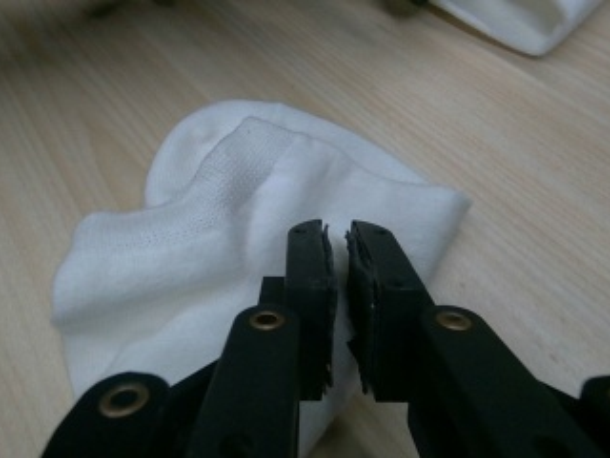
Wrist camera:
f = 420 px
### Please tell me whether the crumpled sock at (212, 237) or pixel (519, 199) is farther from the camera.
pixel (519, 199)

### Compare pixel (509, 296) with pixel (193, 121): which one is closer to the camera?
pixel (509, 296)

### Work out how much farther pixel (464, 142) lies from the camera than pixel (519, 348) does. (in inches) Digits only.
1.1

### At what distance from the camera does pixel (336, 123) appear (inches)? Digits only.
5.6

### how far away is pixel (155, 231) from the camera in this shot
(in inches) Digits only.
4.1

